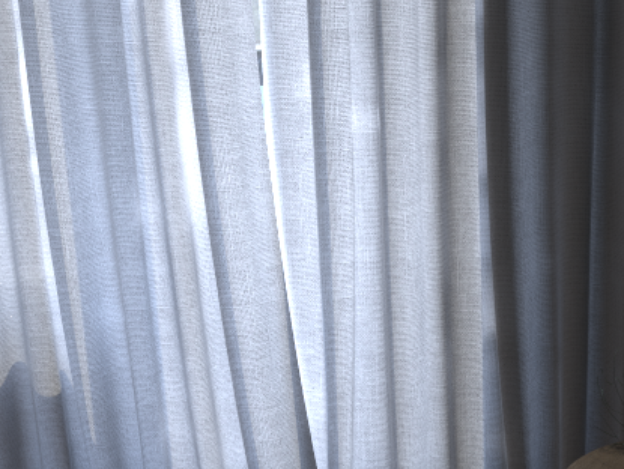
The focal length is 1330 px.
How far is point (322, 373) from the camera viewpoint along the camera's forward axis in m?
2.93

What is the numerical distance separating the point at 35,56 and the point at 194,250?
519 mm

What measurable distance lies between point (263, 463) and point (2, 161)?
0.86 m

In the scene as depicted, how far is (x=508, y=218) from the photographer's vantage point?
2.80 meters

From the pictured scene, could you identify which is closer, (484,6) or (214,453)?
(484,6)

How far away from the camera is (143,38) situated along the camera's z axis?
8.92 ft

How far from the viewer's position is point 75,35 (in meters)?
2.78

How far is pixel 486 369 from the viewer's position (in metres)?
2.93

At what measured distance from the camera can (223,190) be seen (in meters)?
2.77

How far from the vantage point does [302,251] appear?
2.86 metres

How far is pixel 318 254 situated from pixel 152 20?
60 centimetres

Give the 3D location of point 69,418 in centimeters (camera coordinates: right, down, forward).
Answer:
(-54, 41, 295)

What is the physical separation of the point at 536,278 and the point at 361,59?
23.5 inches

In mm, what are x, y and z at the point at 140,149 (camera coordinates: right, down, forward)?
(-360, -177, 2801)

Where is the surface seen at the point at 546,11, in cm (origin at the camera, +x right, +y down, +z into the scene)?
(47, -45, 276)

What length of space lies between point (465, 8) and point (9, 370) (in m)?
1.25

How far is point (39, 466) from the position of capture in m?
2.98

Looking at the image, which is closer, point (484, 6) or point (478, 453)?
point (484, 6)

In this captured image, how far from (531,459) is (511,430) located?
9 cm

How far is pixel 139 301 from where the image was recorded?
9.29ft
